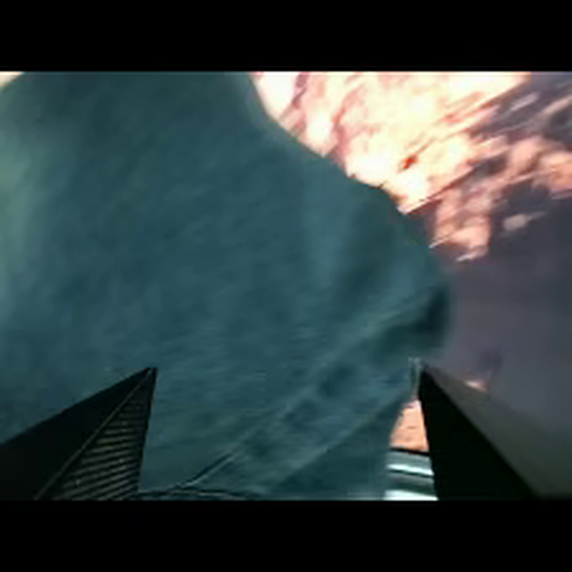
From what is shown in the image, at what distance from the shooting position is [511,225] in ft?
1.085

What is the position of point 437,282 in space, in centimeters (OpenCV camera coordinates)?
(9.3, -0.7, 33.5)

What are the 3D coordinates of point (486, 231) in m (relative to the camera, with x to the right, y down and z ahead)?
(0.118, -0.035, 0.331)

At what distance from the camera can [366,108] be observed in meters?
0.329

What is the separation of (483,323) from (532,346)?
31mm

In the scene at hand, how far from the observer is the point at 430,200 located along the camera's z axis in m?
0.332

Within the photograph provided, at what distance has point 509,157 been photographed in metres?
0.323

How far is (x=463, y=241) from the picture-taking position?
13.14 inches

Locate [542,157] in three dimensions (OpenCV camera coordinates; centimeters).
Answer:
(14.4, -7.3, 32.0)

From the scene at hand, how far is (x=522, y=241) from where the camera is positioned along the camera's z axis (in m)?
0.334

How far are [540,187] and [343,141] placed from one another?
0.106 meters

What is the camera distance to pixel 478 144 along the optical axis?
324 mm

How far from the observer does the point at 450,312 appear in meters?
0.341

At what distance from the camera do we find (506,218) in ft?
1.079

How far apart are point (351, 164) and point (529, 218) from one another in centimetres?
10.0

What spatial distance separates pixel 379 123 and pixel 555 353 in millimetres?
163

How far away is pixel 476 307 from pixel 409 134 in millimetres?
102

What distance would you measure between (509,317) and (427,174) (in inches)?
3.58
